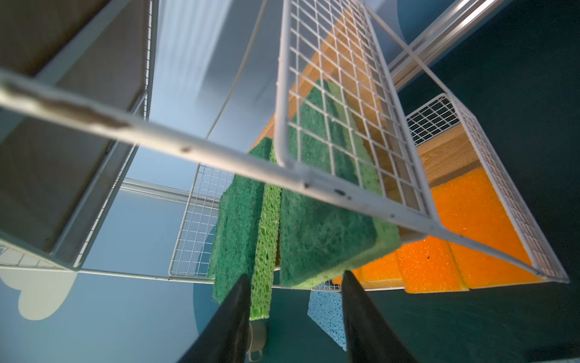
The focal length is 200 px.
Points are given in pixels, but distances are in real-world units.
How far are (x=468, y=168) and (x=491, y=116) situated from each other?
7.4cm

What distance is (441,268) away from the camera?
0.833 feet

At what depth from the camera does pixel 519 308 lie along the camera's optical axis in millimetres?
216

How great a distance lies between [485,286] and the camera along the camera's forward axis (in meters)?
0.220

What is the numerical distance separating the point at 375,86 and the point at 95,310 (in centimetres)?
83.5

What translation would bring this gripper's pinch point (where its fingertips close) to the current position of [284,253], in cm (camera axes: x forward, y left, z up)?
(3.8, 0.4, 0.1)

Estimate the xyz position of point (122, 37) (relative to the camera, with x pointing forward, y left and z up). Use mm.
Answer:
(163, 135, 100)

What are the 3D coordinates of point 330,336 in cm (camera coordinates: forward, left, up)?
(38.5, -7.7, -29.1)

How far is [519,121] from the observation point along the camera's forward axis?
0.255 metres

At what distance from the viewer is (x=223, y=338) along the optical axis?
6.3cm

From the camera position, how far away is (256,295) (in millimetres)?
124

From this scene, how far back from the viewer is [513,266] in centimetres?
20.4

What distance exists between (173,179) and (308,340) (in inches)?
24.37

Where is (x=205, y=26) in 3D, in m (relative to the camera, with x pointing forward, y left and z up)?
(0.327, 0.136, 0.218)

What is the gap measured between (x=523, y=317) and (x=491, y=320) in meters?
0.028

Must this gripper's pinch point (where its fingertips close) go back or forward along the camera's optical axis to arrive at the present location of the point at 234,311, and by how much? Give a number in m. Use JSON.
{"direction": "back", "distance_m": 0.023}

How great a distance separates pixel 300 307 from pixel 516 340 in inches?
15.22

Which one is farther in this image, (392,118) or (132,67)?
(132,67)

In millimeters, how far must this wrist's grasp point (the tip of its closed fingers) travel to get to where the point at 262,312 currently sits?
43

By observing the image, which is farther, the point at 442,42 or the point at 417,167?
the point at 442,42

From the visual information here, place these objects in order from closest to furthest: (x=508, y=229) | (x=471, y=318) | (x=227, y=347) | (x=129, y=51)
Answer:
(x=227, y=347), (x=129, y=51), (x=508, y=229), (x=471, y=318)

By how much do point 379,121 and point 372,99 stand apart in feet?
0.059

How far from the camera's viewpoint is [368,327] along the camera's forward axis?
0.213ft

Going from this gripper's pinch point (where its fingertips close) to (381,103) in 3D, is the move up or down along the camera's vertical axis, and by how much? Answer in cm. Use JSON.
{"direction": "up", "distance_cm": 8.7}

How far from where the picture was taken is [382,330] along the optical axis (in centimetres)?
6.4

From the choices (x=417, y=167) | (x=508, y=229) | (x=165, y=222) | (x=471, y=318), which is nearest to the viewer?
(x=417, y=167)

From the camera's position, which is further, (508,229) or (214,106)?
(214,106)
